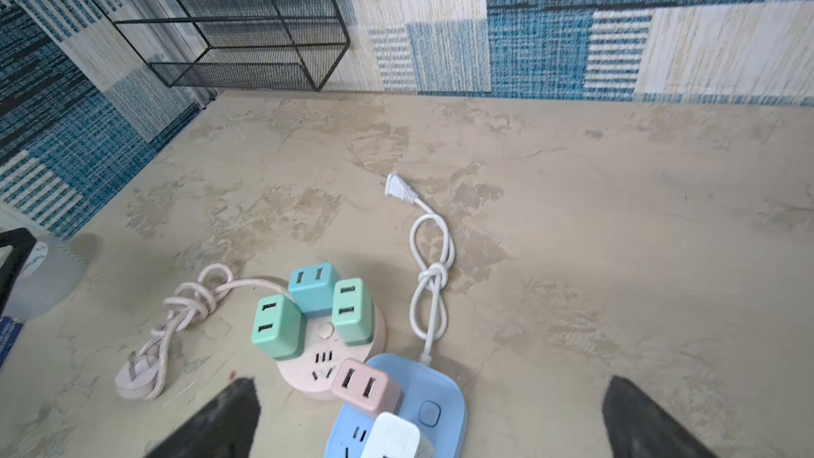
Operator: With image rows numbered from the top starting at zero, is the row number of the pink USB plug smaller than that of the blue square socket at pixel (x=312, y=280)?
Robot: no
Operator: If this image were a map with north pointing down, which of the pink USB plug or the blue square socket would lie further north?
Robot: the pink USB plug
